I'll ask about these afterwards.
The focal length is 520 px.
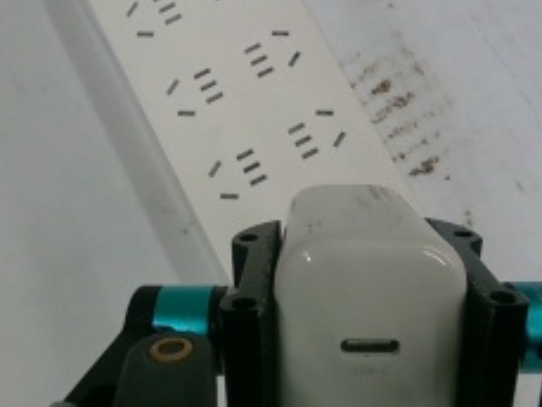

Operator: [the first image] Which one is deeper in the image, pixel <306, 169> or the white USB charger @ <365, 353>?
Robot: pixel <306, 169>
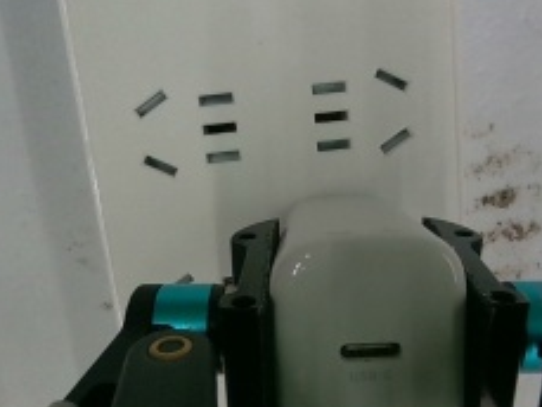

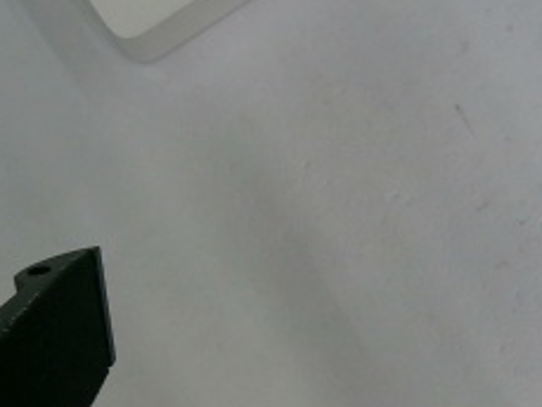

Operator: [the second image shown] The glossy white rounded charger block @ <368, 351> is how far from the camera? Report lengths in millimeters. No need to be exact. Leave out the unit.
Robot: 78
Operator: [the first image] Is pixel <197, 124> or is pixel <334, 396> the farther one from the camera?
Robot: pixel <197, 124>
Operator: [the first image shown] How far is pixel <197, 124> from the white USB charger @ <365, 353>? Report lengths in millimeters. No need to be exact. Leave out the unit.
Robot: 168
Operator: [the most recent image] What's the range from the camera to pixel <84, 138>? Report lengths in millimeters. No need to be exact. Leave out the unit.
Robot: 217
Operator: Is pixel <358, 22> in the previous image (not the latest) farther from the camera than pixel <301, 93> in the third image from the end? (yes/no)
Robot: No.
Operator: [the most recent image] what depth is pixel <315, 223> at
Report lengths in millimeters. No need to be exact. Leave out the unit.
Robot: 219
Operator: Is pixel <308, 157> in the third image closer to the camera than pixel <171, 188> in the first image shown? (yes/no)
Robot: Yes.
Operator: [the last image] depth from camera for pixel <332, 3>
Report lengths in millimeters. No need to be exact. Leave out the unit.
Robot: 222
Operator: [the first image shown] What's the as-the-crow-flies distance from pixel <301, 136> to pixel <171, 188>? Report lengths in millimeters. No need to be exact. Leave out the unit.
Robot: 71
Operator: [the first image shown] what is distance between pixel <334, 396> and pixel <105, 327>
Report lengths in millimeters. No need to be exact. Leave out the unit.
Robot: 187
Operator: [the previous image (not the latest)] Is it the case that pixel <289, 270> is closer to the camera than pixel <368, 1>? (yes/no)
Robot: Yes.
